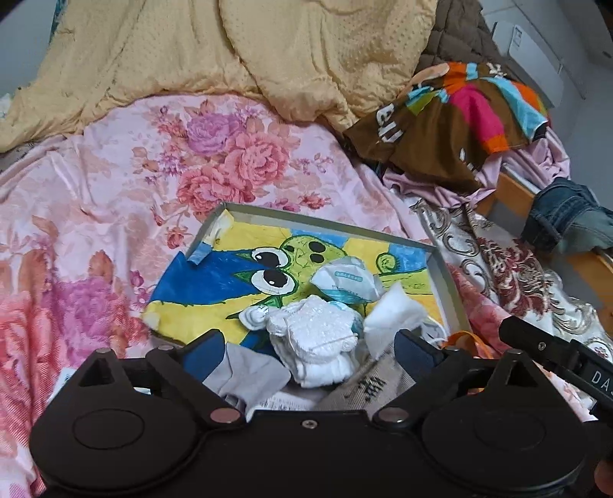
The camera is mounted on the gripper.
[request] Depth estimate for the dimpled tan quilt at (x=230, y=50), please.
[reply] Approximately 59.9 cm
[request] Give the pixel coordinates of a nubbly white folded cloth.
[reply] (x=318, y=341)
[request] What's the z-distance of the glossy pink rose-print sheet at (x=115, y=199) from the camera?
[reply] Approximately 35.0 cm
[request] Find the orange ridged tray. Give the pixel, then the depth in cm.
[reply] This photo doesn't show any orange ridged tray.
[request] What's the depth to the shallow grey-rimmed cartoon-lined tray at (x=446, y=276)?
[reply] Approximately 40.9 cm
